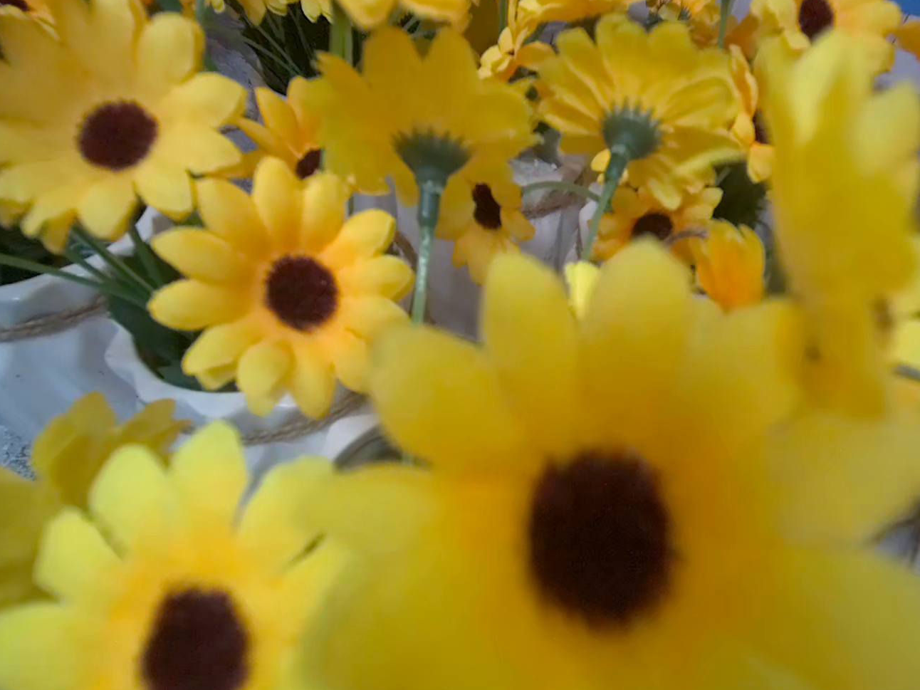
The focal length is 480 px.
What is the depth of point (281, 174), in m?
0.092
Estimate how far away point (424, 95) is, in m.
0.096
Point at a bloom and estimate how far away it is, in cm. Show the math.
Pixel: (293, 288)
Opposite edges: (219, 387), (335, 177)
Apparent span = √((335 − 219)² + (387 − 177)²) = 240 px
Physical span ≈ 4.4 cm
Depth = focal length × physical span ÷ apparent span = 480 × 4.4 ÷ 240 = 8.8 cm
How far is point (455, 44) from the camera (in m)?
0.091
